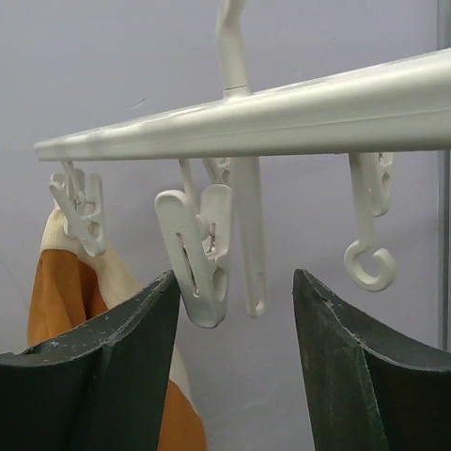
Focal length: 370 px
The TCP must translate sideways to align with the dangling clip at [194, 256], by 1.3 cm left.
